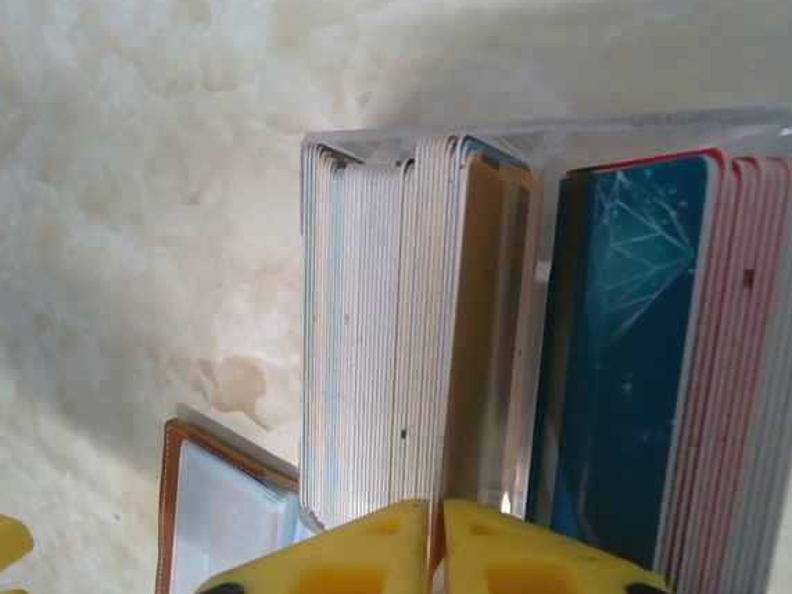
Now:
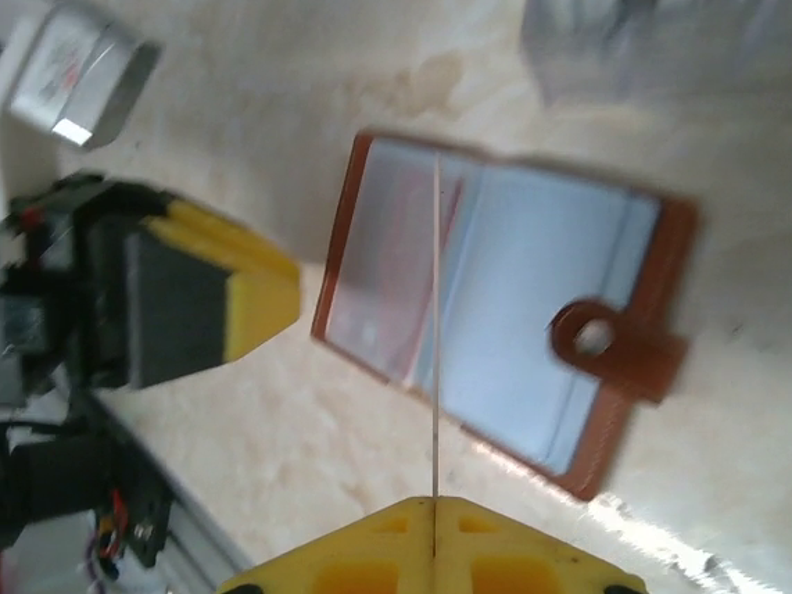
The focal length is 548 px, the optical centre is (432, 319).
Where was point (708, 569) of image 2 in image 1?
out of view
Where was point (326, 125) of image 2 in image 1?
[135, 385]
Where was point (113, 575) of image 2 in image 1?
out of view
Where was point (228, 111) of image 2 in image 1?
[24, 326]
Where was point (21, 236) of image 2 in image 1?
out of view
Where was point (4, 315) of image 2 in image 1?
out of view
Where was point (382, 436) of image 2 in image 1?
out of view
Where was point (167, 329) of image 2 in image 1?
out of view
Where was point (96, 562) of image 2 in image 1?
out of view
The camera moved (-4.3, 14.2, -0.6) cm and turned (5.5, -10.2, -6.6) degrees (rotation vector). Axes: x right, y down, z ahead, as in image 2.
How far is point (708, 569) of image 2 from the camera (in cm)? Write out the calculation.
In image 1: out of view, so can't triangulate
Depth: about 16.5 cm
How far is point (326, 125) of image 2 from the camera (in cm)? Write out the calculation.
In image 1: (135, 385)
Lens distortion: small
With the camera's turn undone = (135, 385) rotated by (-5.5, 10.2, 6.6) degrees = (240, 405)
Shift in y = 405 - 125 = 280 px
Pixels from centre = 405 - 319 = 86 px
Depth = (focal length * move down - pixels from centre * move ahead) / shift = (548 * 14.2 - 86 * (-0.6)) / 280 = (7781.6 - (-51.6)) / 280 = 7833.2 / 280 = 28.0 cm
